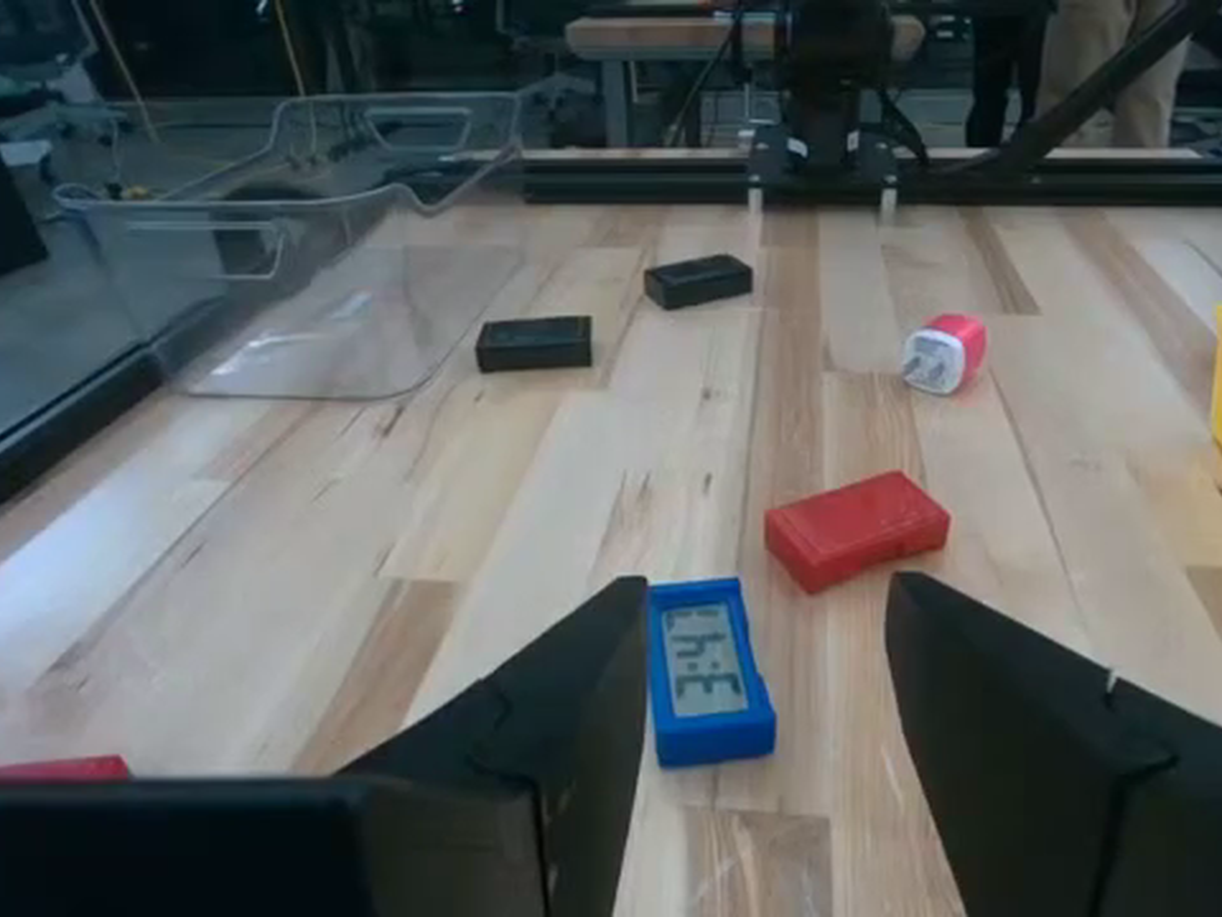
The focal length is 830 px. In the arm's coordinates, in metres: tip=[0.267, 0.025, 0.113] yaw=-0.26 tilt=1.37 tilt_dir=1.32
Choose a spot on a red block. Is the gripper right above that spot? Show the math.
Red block: pixel (877, 520)
Spot straight below the gripper: below the picture
Gap right in the picture ≈ 0.050 m
Gap up in the picture ≈ 0.169 m
Picture right, in the arm's axes = (cos(yaw), sin(yaw)) = (cos(-0.26), sin(-0.26)) = (0.966, -0.257)
Picture up, in the arm's axes = (-sin(yaw), cos(yaw)) = (0.257, 0.966)
Move = gap right × picture right + gap up × picture up = 0.050 × (0.966, -0.257) + 0.169 × (0.257, 0.966) = (0.092, 0.150) m
Goal = tip + move = (0.267, 0.025) + (0.092, 0.150) = (0.359, 0.175) m
Distance to move = √(0.092² + 0.150²) = 0.176 m
Lined up (within 0.02 m)? 0.176 ≥ 0.02, so no
